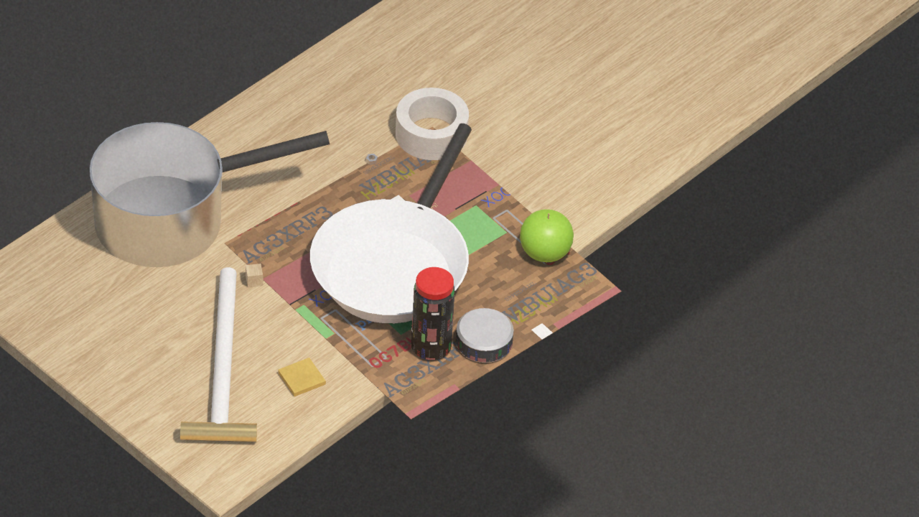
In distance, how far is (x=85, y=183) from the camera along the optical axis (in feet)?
20.727

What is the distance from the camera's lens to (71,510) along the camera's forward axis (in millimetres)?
5786

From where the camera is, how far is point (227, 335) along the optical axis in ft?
16.563

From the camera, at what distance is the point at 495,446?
233.21 inches

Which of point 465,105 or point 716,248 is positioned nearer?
point 465,105

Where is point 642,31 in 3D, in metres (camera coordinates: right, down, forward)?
(0.300, -0.372, 5.576)

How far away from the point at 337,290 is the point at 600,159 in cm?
50.7

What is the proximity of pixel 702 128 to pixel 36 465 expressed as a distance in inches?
51.90

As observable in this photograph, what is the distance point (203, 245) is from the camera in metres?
5.184

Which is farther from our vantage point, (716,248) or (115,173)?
(716,248)

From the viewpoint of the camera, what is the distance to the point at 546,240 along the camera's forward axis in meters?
5.156

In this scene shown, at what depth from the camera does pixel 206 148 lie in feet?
17.091

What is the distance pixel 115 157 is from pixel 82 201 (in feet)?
0.294

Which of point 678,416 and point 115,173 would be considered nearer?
point 115,173

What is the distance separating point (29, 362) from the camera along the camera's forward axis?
5038 mm

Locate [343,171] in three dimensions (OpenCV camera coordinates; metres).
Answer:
(-0.181, -0.137, 5.327)

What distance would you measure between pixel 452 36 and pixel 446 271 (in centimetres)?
68.0
